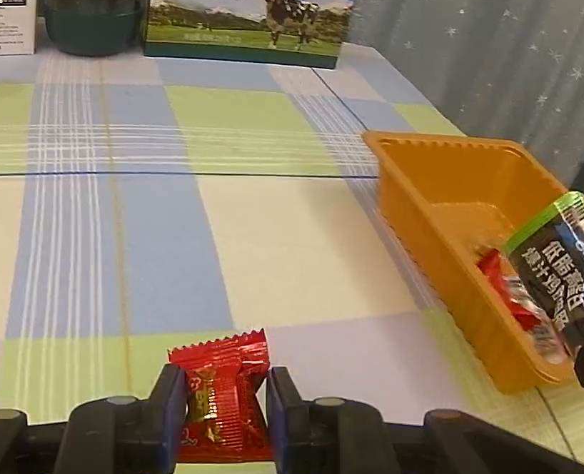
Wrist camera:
Depth reading at the red candy near x=222, y=404? (in cm) No need to be exact.
14
Compare the depth of pixel x=355, y=185 and pixel x=75, y=372; which is closer to the camera?
pixel x=75, y=372
How far is pixel x=557, y=130 from where the picture was taken? (in cm) No need to be exact.
120
Going by depth from the camera, is pixel x=552, y=76 the nearer one relative to pixel x=245, y=29? Reply YES or NO.
NO.
